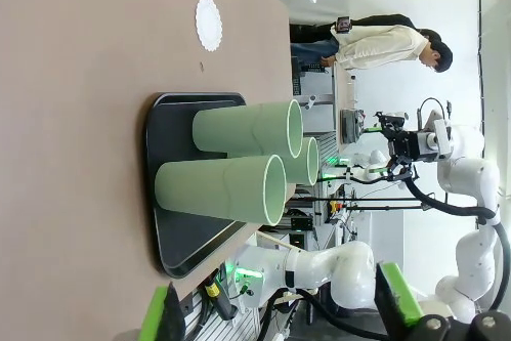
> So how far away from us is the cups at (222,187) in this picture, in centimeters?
About 42 centimeters.
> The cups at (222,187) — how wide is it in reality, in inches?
Best guess: 3 inches.
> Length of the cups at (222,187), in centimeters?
That's around 17 centimeters.
